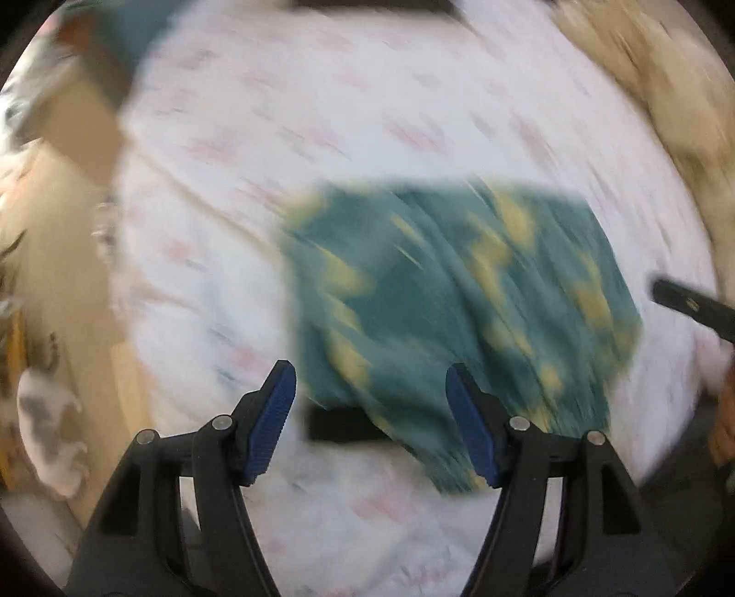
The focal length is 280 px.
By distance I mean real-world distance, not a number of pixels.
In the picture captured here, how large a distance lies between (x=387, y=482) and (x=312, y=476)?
0.053 metres

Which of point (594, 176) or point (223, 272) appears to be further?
point (594, 176)

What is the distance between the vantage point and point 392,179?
0.222 m

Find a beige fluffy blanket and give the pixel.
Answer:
[665,101]

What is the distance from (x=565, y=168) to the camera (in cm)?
24.7

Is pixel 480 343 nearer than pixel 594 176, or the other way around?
pixel 480 343

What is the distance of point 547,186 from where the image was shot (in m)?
0.238

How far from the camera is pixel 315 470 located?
0.167 meters

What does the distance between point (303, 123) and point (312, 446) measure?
273 mm

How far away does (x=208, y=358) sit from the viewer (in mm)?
173

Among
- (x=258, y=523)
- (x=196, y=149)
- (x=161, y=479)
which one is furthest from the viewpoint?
(x=196, y=149)

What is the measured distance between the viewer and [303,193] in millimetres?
212

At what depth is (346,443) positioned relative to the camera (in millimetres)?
173

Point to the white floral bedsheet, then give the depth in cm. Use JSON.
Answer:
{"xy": [285, 137], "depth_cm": 22.3}

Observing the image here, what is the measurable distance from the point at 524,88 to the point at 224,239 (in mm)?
417

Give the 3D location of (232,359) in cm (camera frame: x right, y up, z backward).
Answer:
(-9.4, -4.4, -17.6)

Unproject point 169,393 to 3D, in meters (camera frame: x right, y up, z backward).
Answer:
(-0.147, -0.072, -0.163)

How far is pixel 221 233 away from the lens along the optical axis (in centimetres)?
19.6

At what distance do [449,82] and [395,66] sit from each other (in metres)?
0.068
